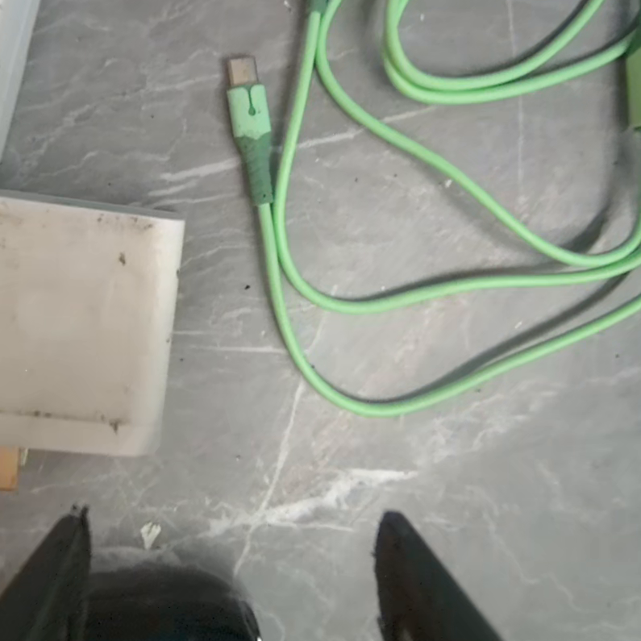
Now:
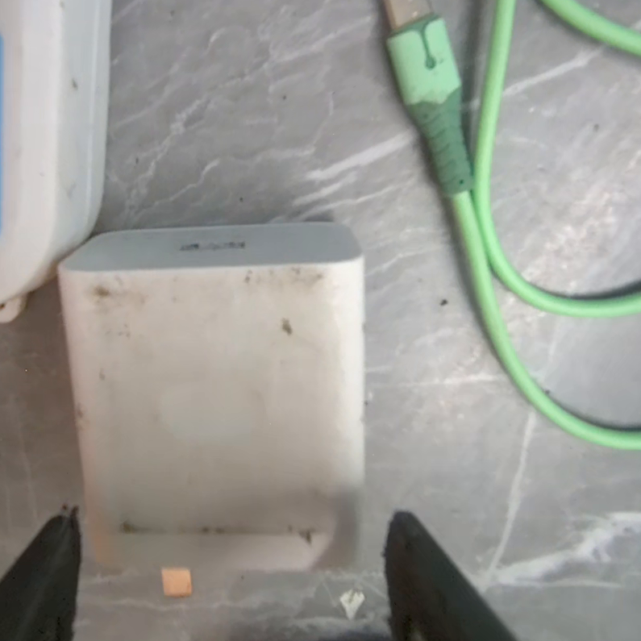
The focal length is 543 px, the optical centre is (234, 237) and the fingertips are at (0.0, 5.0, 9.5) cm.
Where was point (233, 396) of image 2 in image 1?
[75, 306]
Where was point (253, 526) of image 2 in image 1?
[74, 414]
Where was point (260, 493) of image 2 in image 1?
[84, 387]
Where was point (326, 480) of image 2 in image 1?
[135, 382]
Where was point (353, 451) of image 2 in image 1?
[158, 364]
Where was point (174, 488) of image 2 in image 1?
[17, 375]
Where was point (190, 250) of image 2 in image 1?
[63, 203]
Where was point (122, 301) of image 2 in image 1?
[4, 221]
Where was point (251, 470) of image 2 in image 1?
[80, 367]
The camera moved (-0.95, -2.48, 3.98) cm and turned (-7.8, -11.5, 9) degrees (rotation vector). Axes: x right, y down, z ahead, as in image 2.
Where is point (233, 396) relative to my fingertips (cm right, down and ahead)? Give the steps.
Same point in image 1: (75, 306)
Lens distortion: small
Without the rotation = (75, 306) rotated by (7.8, 11.5, -9) degrees = (195, 245)
Shift in y = 245 - 396 = -151 px
Pixels from centre = 245 - 237 = 8 px
Depth = (focal length * move down - pixels from centre * move ahead) / shift = (543 * (-2.48) - 8 * 3.98) / (-151) = (-1346.64 - 31.84) / (-151) = -1378.48 / (-151) = 9.1 cm
Right of the camera ≈ 0.0 cm
Down from the camera ≈ 2.5 cm
From the fingertips = (right, down, depth) - fingertips = (0.0, 2.5, 9.1) - (0.0, 5.0, 9.5) = (0.0, -2.5, -0.4) cm
Is that point where the fingertips would close? no
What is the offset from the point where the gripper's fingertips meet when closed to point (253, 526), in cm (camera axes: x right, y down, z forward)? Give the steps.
Same point in image 1: (74, 414)
Lens distortion: small
Without the rotation = (74, 414) rotated by (7.8, 11.5, -9) degrees = (212, 344)
Shift in y = 344 - 526 = -182 px
Pixels from centre = 344 - 237 = 107 px
Depth = (focal length * move down - pixels from centre * move ahead) / shift = (543 * (-2.48) - 107 * 3.98) / (-182) = (-1346.64 - 425.86) / (-182) = -1772.5 / (-182) = 9.7 cm
Right of the camera ≈ 0.3 cm
Down from the camera ≈ 4.9 cm
From the fingertips = (right, down, depth) - fingertips = (0.3, 4.9, 9.7) - (0.0, 5.0, 9.5) = (0.3, -0.1, 0.2) cm
Is that point where the fingertips would close? yes
